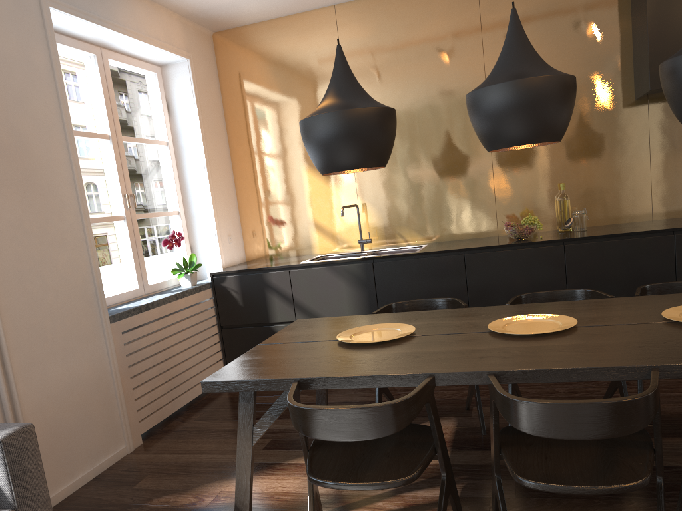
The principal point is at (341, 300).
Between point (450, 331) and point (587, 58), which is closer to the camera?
point (450, 331)

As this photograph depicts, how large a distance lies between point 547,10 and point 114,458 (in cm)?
410

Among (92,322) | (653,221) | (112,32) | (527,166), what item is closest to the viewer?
(92,322)

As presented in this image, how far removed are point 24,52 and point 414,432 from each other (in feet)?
8.64

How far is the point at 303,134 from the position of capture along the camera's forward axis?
2434mm

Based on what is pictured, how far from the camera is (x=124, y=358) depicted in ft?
11.4

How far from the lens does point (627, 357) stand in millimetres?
1908

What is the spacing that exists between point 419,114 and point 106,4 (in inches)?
88.9

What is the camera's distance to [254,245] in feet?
16.7

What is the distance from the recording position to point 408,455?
6.70 ft

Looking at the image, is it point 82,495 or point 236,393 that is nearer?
point 82,495

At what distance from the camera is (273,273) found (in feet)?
14.2

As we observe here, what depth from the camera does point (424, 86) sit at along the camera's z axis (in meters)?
4.47

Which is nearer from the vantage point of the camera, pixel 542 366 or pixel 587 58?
pixel 542 366

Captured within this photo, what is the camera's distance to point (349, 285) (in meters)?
4.19

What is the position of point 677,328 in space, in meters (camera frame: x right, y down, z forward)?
(1.24, 0.11, 2.17)

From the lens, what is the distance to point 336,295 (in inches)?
167

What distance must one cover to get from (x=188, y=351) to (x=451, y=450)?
205 cm

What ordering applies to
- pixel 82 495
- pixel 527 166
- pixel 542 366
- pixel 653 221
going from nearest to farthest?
pixel 542 366 < pixel 82 495 < pixel 653 221 < pixel 527 166

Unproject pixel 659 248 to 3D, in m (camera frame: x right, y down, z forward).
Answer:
(1.94, -0.31, 3.60)

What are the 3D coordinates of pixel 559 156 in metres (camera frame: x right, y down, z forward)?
(1.59, -1.05, 4.30)

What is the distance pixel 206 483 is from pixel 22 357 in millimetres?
1065

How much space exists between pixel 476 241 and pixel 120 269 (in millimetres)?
17643
